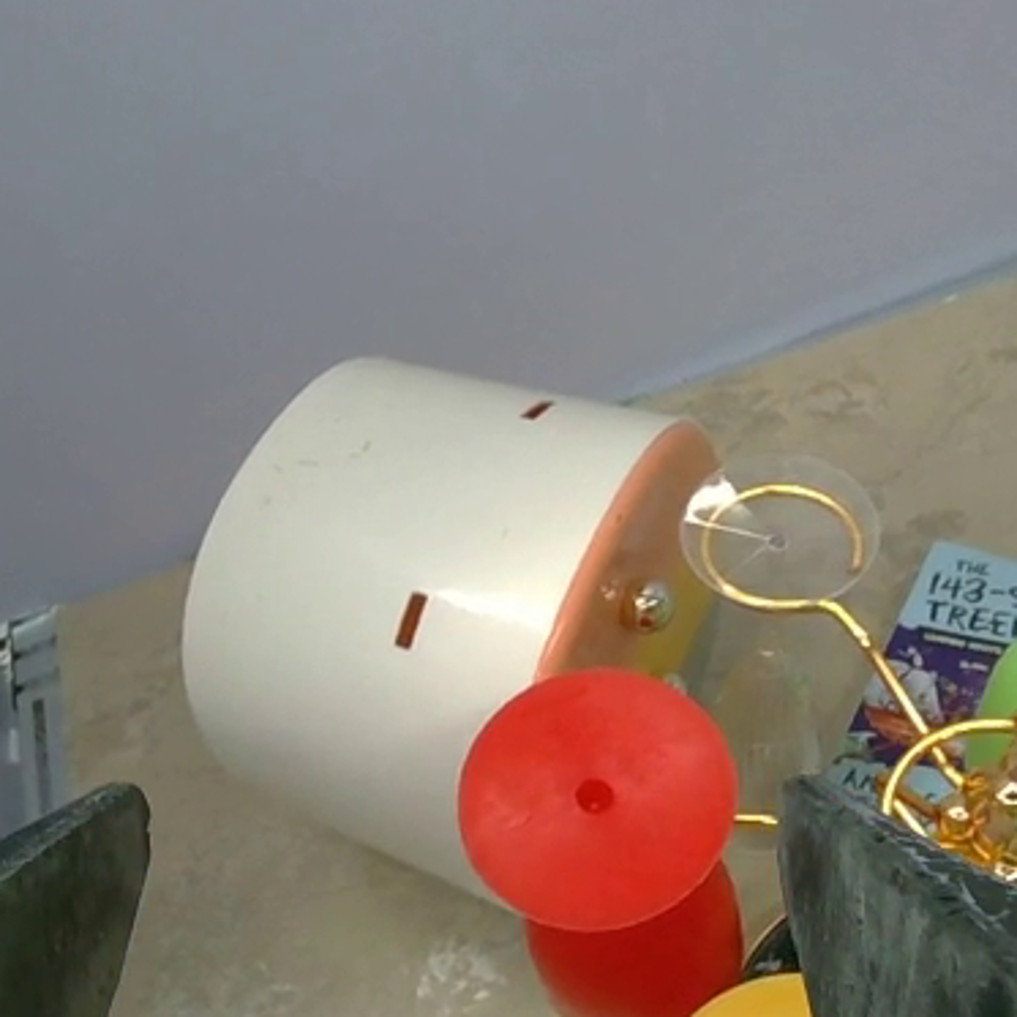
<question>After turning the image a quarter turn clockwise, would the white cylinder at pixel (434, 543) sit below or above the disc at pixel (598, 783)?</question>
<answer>Above</answer>
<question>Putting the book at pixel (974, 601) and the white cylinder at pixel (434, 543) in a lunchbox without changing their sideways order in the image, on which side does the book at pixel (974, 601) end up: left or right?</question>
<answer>Right</answer>
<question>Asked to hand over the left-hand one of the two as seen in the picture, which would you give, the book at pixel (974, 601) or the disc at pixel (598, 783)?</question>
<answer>The disc</answer>
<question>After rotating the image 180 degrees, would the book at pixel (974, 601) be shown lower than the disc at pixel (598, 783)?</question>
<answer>Yes</answer>
